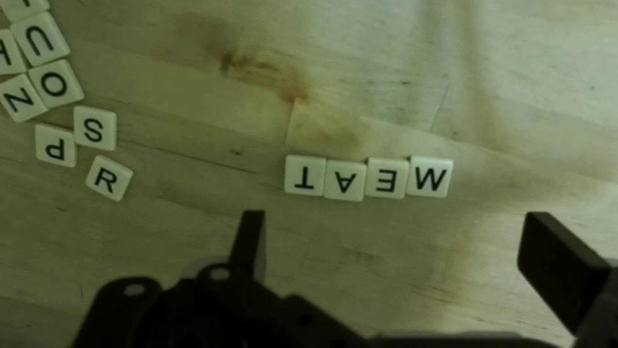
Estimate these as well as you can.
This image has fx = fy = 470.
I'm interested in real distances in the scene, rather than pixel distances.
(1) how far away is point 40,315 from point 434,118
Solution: 25.2 centimetres.
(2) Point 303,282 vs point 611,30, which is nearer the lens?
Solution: Point 611,30.
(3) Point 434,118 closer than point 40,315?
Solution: Yes.
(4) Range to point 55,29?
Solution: 19.9 centimetres.
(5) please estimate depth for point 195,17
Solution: 19.5 centimetres.
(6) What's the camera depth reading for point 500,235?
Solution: 23.1 centimetres.
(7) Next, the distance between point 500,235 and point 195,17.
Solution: 17.2 centimetres.
